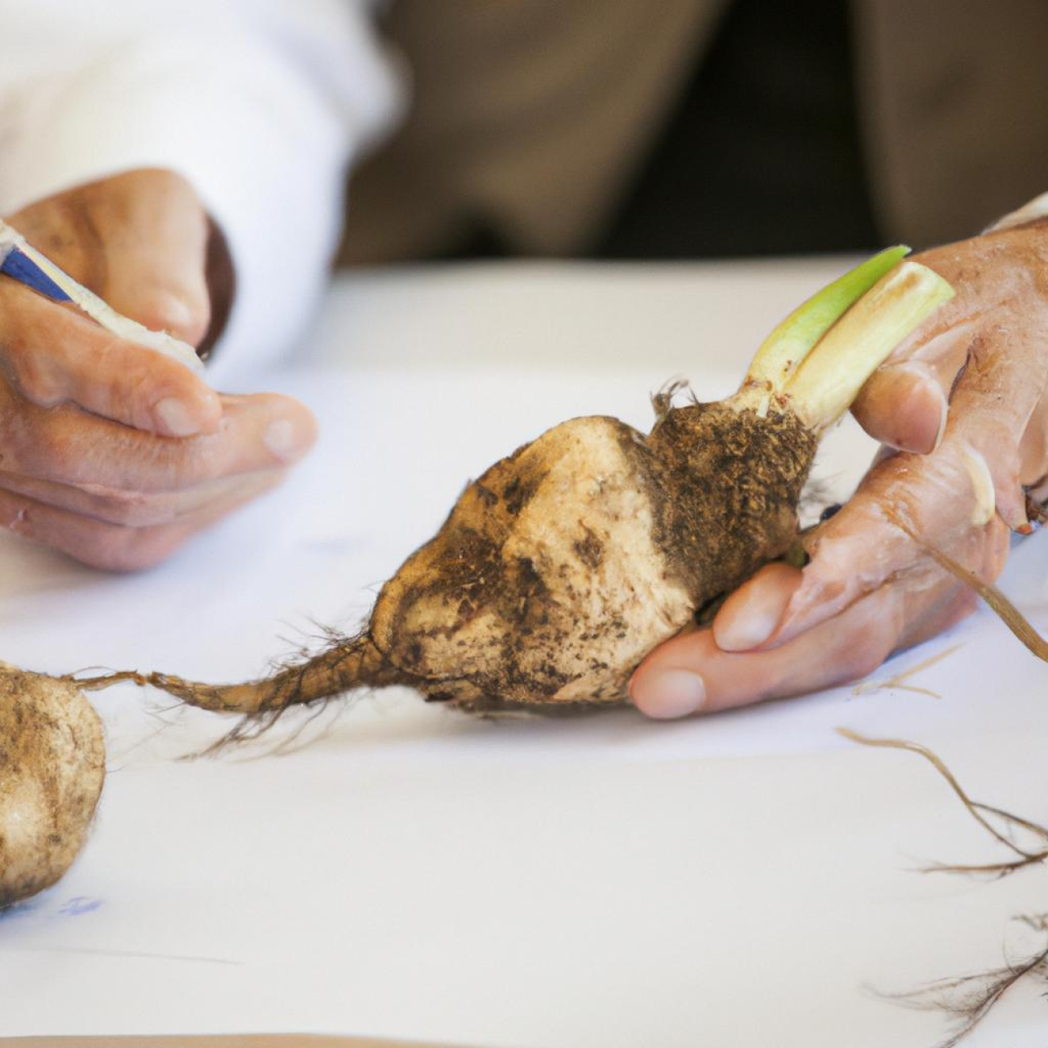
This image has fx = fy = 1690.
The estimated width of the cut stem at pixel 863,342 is 1.4 cm.
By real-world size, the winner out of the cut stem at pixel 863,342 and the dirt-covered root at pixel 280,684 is the dirt-covered root.
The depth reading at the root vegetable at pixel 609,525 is 38.6 cm.
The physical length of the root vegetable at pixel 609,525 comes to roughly 21.8 cm.
